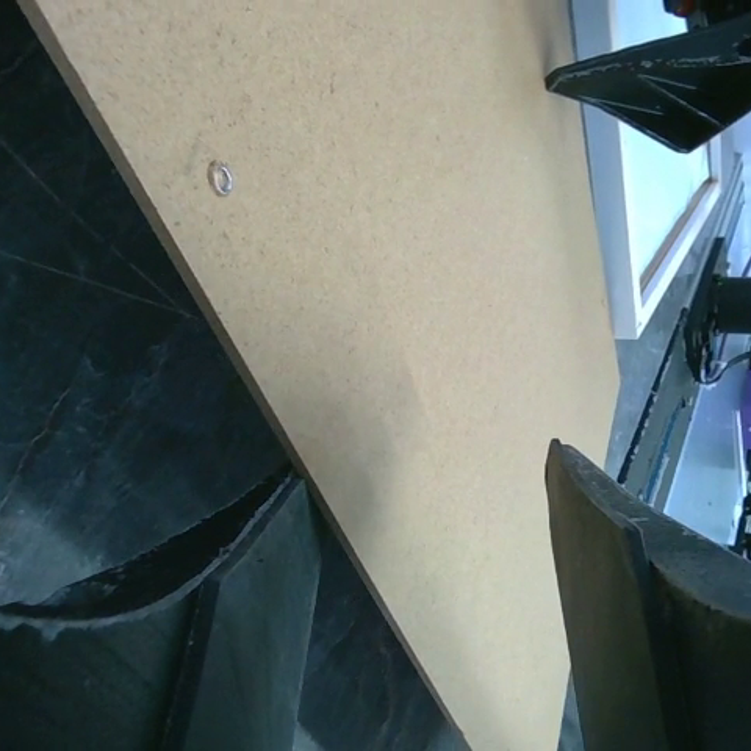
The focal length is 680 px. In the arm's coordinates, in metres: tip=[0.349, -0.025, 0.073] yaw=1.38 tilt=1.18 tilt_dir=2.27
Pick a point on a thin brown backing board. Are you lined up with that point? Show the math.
Thin brown backing board: pixel (393, 266)
Going straight down, the gripper lands at: (229, 435)
Error right in the picture ≈ 0.037 m
Error up in the picture ≈ 0.047 m
Picture right, in the arm's axes = (cos(yaw), sin(yaw)) = (cos(1.38), sin(1.38)) = (0.190, 0.982)
Picture up, in the arm's axes = (-sin(yaw), cos(yaw)) = (-0.982, 0.190)
Move = error right * picture right + error up * picture up = 0.037 * (0.190, 0.982) + 0.047 * (-0.982, 0.190) = (-0.039, 0.045) m
Goal = tip + move = (0.349, -0.025) + (-0.039, 0.045) = (0.310, 0.020) m
Distance to move = sqrt((-0.039)^2 + 0.045^2) = 0.060 m
Lined up (within 0.02 m)? 0.060 >= 0.02, so no
